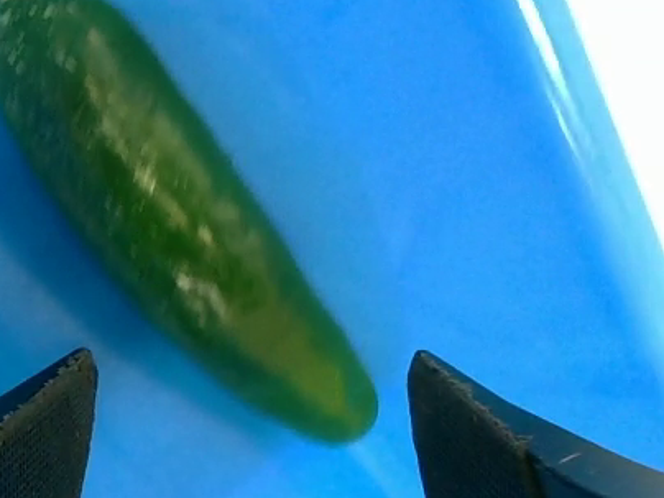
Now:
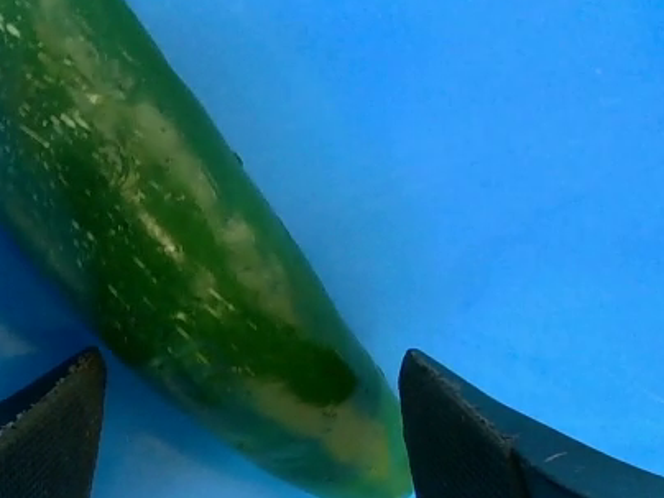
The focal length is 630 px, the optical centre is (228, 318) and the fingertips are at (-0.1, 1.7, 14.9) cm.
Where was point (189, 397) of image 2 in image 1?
[188, 336]
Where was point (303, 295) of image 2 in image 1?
[274, 258]
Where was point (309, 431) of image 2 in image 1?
[280, 371]
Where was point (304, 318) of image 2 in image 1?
[275, 276]
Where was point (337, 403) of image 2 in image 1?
[302, 349]
